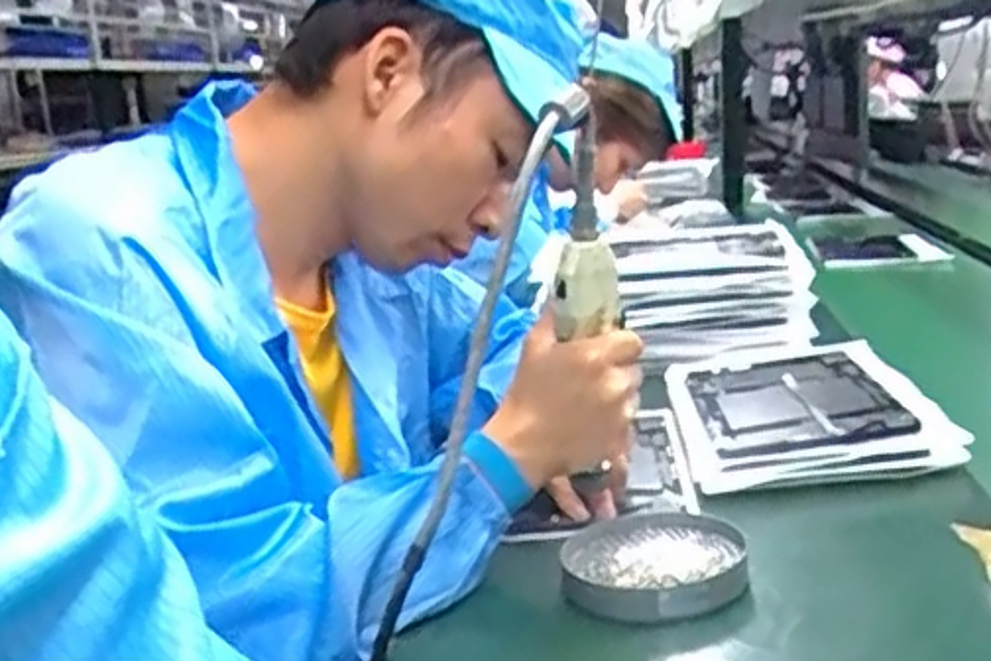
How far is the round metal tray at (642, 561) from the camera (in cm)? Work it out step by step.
Opposite edges: (561, 576), (748, 562)
Actual span ≈ 11.7 cm
Apparent span = √((748 - 561)² + (576 - 562)²) = 188 px
Focal length ≈ 1110 px
Depth = focal length · actual span / apparent span = 1110 · 11.7 / 188 = 69.1 cm
